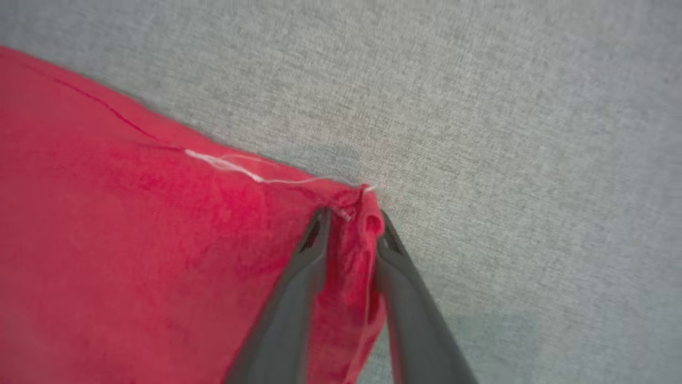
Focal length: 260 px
* **the point at column 219, row 222 distance from the point at column 72, row 335 (centimetres):** 7.6
* **the point at column 125, row 316 depth (centimetres):** 9.8
* **the point at column 228, row 50 observed depth (centimetres):** 9.7
